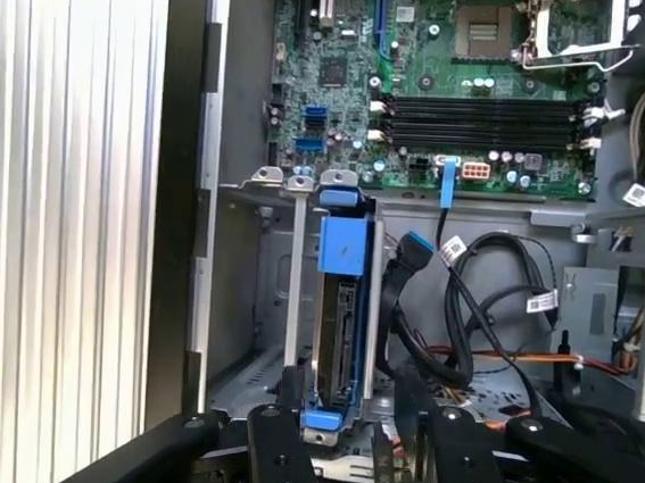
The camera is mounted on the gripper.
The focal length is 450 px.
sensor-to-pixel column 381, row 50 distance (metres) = 0.33
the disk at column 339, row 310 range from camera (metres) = 0.22
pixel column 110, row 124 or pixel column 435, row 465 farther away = pixel column 110, row 124
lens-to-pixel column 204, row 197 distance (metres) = 0.21
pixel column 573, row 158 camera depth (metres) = 0.33
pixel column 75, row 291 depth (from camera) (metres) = 0.41
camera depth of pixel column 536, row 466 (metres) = 0.10
